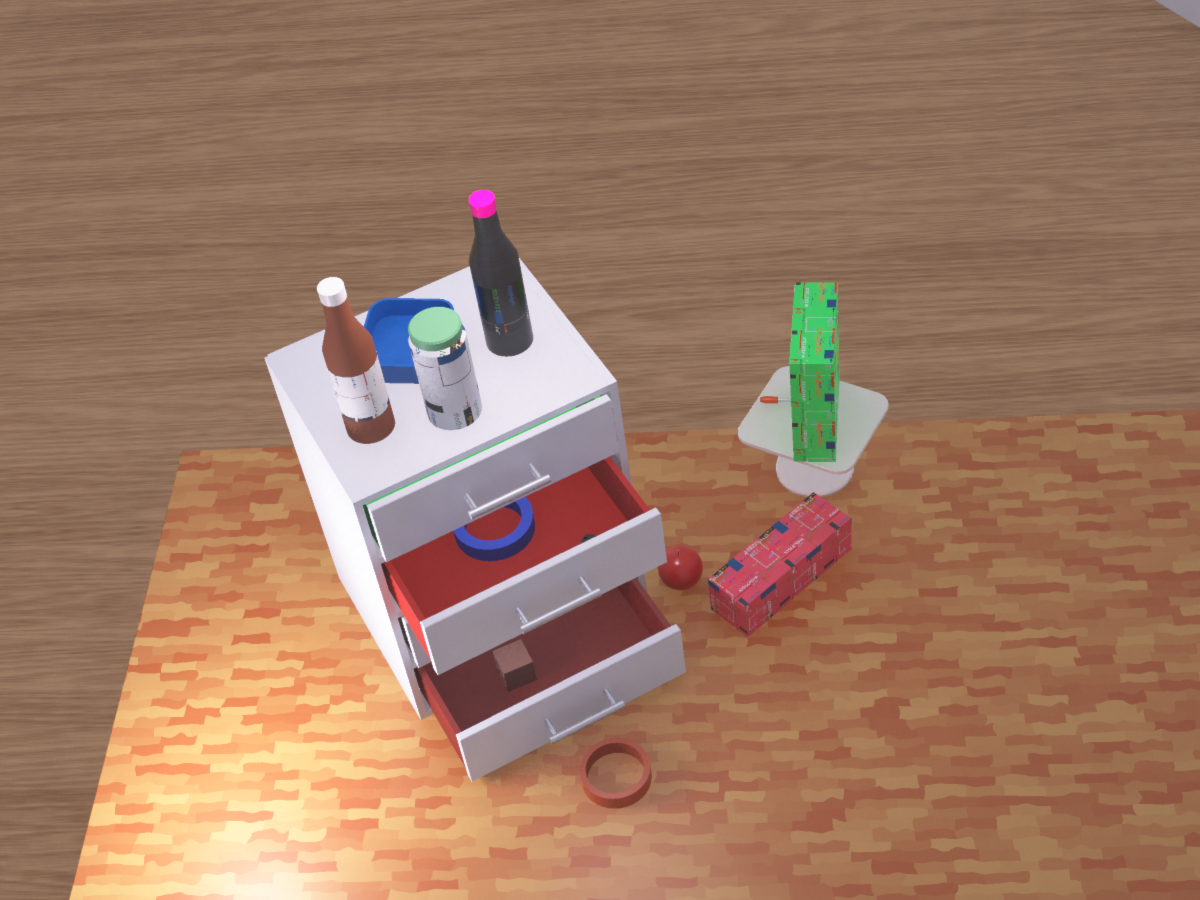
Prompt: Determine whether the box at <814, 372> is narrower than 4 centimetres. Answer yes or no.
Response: No.

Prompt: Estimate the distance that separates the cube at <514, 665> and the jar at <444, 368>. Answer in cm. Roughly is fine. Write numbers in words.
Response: Fifty-one centimetres.

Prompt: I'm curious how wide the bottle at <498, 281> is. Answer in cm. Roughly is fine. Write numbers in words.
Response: Six centimetres.

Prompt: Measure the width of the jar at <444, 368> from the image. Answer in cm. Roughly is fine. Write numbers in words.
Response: Seven centimetres.

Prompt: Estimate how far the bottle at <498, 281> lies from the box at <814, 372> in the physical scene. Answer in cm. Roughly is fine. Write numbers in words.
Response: Forty-eight centimetres.

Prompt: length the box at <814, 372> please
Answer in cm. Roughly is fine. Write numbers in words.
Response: Twenty-five centimetres.

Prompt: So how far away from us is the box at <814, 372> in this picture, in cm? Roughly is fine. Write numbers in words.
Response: Two hundred forty-eight centimetres.

